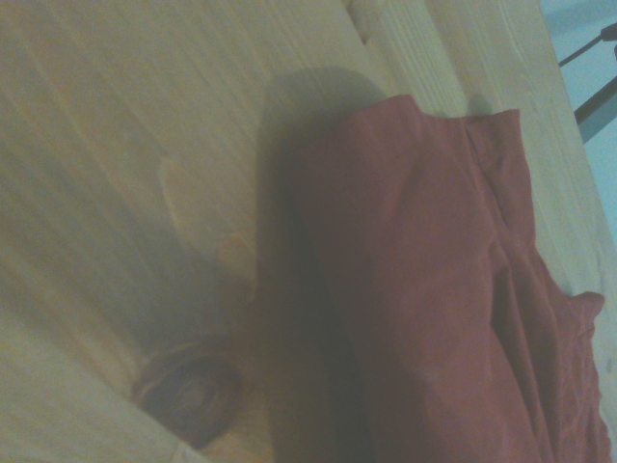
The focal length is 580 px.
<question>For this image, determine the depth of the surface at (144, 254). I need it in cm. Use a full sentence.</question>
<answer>In this image, the depth of the surface at (144, 254) is roughly 12.2 cm.</answer>
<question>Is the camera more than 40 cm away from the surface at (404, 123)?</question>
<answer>No</answer>
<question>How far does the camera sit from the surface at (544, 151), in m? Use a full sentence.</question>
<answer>The surface at (544, 151) lies at roughly 0.376 m from the camera.</answer>
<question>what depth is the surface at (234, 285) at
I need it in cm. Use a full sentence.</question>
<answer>In camera coordinates, the surface at (234, 285) has a depth of 14.2 cm.</answer>
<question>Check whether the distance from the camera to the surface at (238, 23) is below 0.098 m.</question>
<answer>No</answer>
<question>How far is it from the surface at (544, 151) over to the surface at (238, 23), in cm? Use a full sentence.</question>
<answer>A string stretched from the surface at (544, 151) to the surface at (238, 23) would measure 28.1 cm.</answer>
